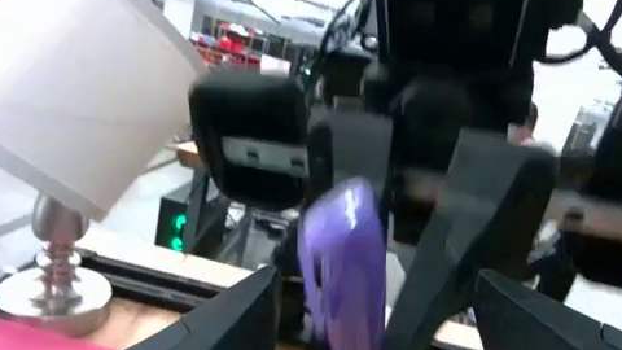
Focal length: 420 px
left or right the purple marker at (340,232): left
